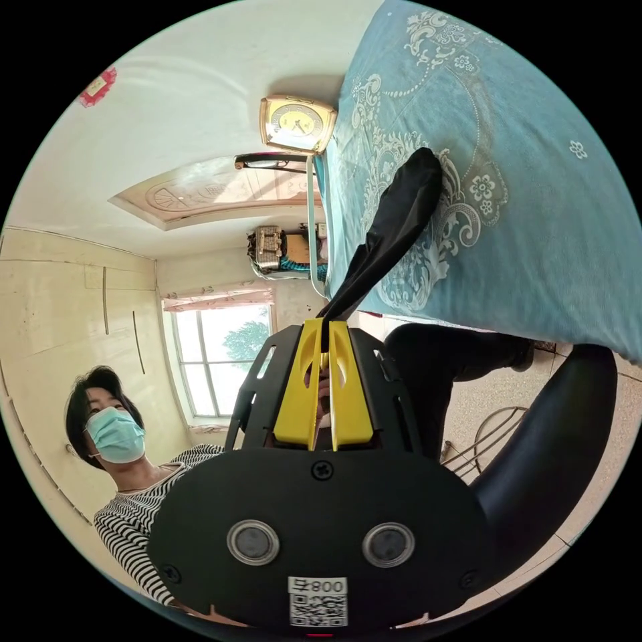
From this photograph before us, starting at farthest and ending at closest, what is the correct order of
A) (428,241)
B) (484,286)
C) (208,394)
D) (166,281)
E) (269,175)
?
1. (208,394)
2. (166,281)
3. (269,175)
4. (428,241)
5. (484,286)

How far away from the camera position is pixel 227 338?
3989mm

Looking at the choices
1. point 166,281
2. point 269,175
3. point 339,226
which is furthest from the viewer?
point 166,281

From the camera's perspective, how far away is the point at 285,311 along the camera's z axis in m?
3.81

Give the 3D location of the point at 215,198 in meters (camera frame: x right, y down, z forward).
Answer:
(-1.344, -1.561, 1.773)

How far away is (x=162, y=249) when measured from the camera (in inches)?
103.05

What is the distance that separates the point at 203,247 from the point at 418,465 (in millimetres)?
4085

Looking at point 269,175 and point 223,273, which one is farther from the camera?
point 223,273

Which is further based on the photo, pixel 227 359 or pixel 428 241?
pixel 227 359

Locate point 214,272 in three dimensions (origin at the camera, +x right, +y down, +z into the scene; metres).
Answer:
(-2.258, -1.087, 3.401)

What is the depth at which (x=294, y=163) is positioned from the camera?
4.054 feet

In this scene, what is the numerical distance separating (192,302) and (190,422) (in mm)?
3344

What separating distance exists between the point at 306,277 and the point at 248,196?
63.00 inches

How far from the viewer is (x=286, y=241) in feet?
9.32

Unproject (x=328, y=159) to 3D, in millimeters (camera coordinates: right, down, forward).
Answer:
(30, -1065, 925)

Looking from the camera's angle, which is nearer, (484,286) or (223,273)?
(484,286)

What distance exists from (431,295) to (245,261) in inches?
150.18

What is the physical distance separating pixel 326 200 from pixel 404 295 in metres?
0.97

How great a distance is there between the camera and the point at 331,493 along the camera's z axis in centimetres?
3.9

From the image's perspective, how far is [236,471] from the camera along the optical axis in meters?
0.04

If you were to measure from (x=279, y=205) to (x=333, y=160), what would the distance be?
5.649ft

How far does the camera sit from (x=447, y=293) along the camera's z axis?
0.29 metres

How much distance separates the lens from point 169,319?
3.62m
